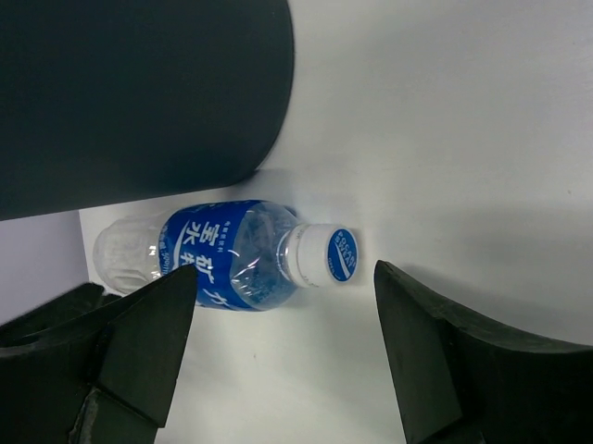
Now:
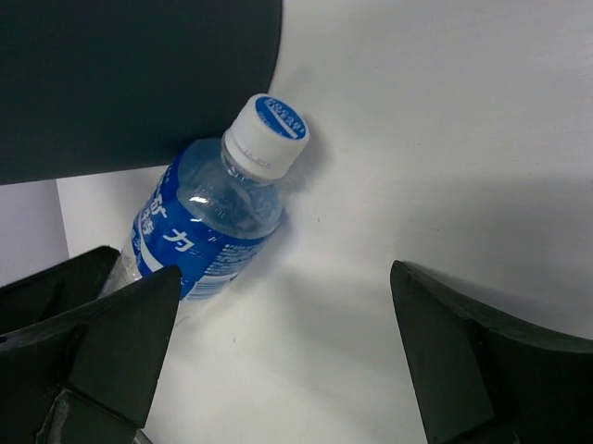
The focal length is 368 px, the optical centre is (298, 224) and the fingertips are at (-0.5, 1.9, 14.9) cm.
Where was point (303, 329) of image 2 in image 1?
[326, 341]
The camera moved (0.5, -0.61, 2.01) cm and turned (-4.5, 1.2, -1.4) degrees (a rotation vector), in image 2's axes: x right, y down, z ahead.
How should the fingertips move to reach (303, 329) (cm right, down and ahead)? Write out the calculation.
In image 1: (326, 341)
Lens distortion: small
With the camera's turn undone = (326, 341) rotated by (4.5, -1.2, 1.4) degrees = (315, 310)
Disparity in y = 310 - 329 = -19 px
Pixels from centre = 310 - 224 = 86 px
Depth = (focal length × move down - pixels from centre × move ahead) / disparity = (368 × (-0.61) - 86 × 2.01) / (-19) = (-224.48 - 172.86) / (-19) = -397.34 / (-19) = 20.9 cm
Right of the camera = (x - centre x) × depth / focal length = (303 - 298) × 20.9 / 368 = 0.3 cm
Down from the camera = (y - centre y) × depth / focal length = (329 - 224) × 20.9 / 368 = 6.0 cm
From the fingertips = (right, down, depth) - fingertips = (0.3, 6.0, 20.9) - (-0.5, 1.9, 14.9) = (0.8, 4.1, 6.0) cm
Would closing now pinch that exact spot? no
